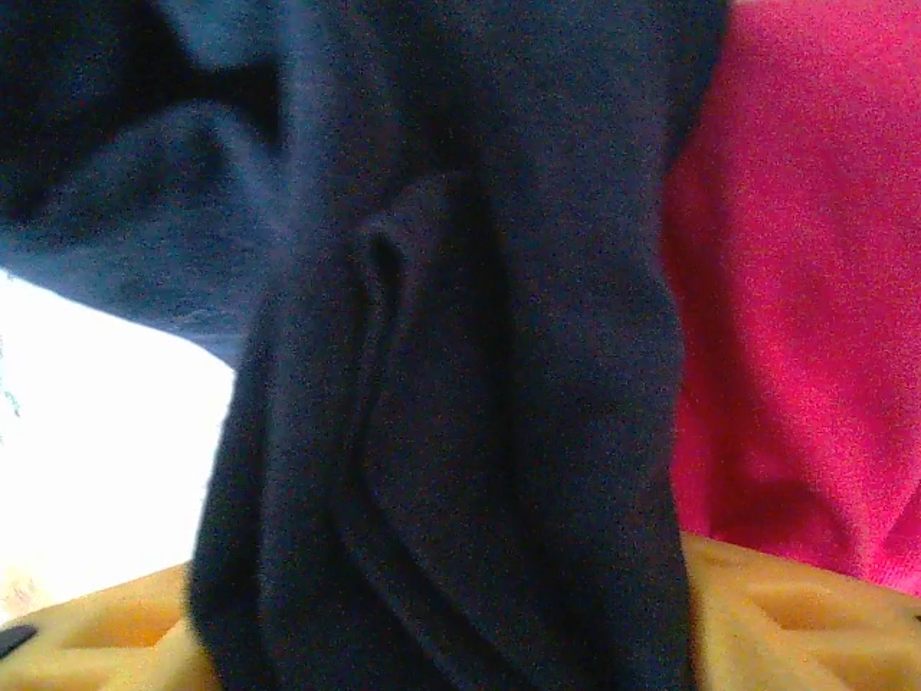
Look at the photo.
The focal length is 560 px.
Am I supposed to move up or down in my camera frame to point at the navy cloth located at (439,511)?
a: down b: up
b: up
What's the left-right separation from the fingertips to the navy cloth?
left by 4 mm
